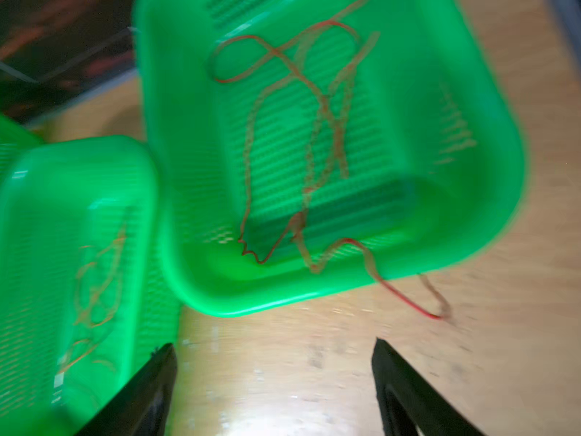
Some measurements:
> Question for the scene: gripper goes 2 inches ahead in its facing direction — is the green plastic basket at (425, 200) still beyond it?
Yes.
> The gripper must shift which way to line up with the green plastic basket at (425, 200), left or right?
Right, judging by the image.
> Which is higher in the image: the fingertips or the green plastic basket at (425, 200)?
In the image, the green plastic basket at (425, 200) appears higher than the fingertips.
